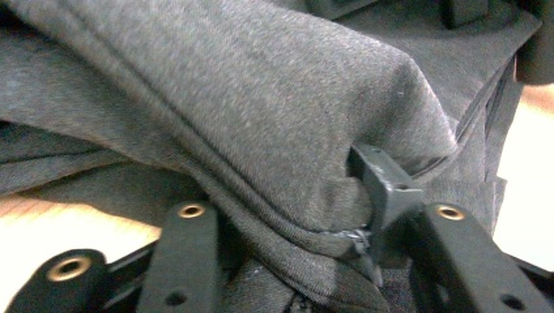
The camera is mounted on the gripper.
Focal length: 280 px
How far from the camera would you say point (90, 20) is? 0.069 m.
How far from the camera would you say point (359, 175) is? 0.082 m.
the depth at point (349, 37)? 0.083 m.
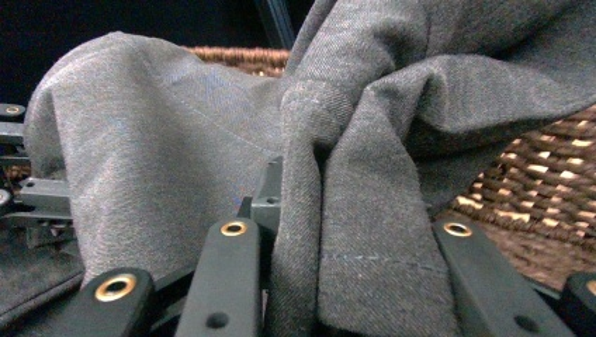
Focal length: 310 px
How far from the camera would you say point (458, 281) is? 0.061 m.
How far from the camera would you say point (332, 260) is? 0.068 m.
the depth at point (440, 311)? 0.061 m.
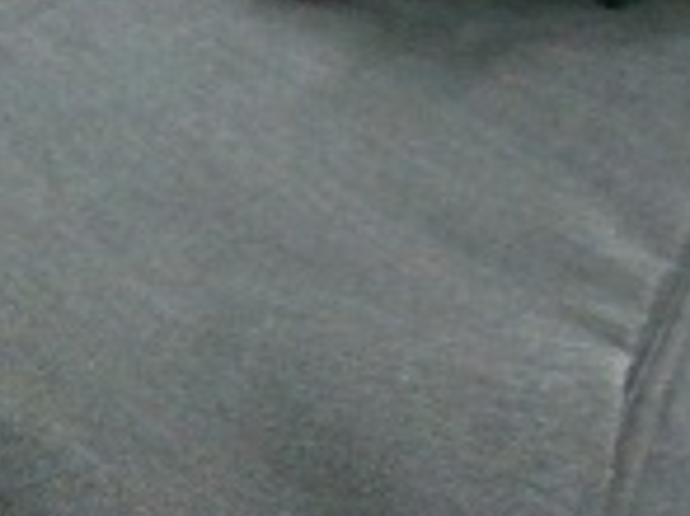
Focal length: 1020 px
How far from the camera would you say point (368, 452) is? 0.122 m.
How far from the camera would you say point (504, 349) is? 0.142 m.
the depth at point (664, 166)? 0.187 m.
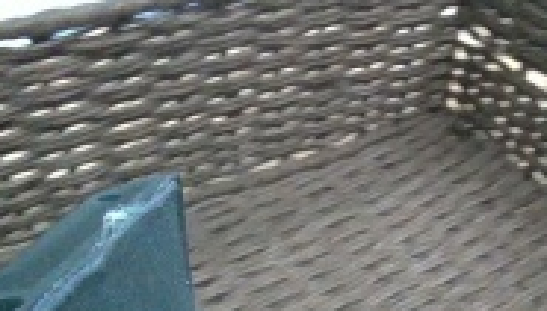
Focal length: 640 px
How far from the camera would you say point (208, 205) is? 0.347 m.
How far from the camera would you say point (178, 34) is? 0.292 m.
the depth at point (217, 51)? 0.307 m.
